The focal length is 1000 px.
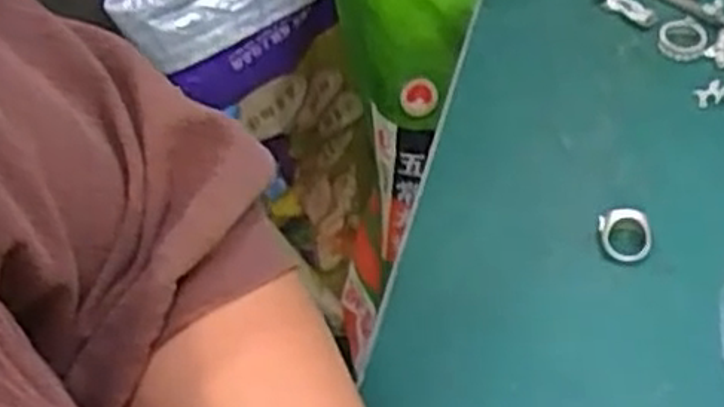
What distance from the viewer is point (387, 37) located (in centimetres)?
73.4

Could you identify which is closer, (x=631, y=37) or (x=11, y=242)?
(x=11, y=242)

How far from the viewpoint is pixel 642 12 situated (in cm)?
51.6

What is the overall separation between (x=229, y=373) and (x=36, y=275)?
0.233 ft

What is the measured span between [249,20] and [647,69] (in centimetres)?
48.3

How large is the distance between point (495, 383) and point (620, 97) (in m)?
0.176

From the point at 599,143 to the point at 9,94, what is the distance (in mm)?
283

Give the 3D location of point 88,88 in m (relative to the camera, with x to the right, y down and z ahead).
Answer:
(-0.088, -0.037, 0.321)

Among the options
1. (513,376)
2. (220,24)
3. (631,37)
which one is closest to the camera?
(513,376)

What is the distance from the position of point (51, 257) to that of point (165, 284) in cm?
4.2

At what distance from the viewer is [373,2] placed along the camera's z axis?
726 mm

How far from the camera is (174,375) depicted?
1.025 feet

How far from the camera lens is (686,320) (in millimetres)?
396

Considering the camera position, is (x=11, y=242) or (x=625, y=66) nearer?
(x=11, y=242)

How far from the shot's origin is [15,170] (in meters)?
0.259

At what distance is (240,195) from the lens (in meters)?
0.320

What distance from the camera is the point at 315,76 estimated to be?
98.6 cm

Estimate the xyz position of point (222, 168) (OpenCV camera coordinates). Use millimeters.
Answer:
(-46, -11, 329)

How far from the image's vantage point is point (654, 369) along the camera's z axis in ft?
1.260

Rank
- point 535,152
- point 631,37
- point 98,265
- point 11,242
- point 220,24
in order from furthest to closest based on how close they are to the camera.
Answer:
point 220,24 → point 631,37 → point 535,152 → point 98,265 → point 11,242

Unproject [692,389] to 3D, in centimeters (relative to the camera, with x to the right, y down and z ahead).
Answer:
(12.5, 7.0, 37.8)

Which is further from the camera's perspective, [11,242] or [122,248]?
[122,248]

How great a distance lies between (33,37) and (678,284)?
0.265 m
